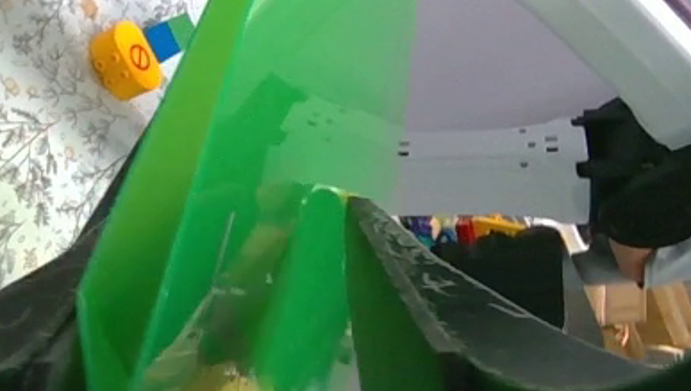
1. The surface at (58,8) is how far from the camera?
0.604 m or so.
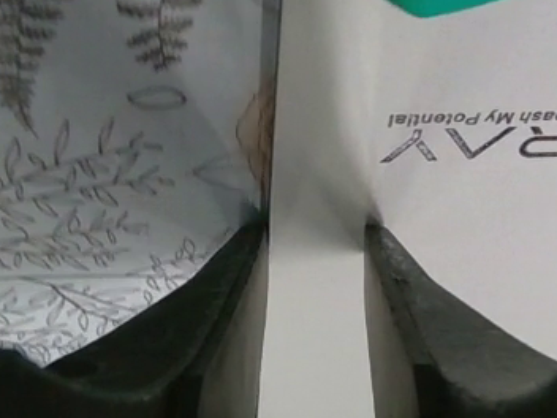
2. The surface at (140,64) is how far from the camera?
0.104 m or so.
